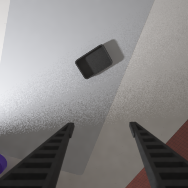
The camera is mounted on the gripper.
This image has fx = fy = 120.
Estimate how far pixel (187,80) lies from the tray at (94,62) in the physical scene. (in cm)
30.5
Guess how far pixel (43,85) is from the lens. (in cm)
38.2
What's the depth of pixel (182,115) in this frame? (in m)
0.398
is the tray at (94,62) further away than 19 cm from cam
yes
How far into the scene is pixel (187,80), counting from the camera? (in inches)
14.5
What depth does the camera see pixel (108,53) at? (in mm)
353
